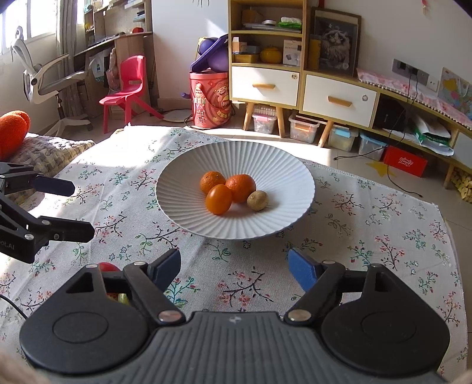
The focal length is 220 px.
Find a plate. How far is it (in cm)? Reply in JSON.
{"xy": [236, 154], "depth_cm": 35.5}
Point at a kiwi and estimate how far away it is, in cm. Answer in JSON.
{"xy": [257, 200], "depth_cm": 26.7}
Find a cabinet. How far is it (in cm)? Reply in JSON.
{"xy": [295, 80], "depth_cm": 92.7}
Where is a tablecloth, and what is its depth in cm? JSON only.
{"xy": [369, 224], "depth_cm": 27.9}
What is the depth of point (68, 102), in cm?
143.0
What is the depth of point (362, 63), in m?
0.902
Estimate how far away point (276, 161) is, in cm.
33.3
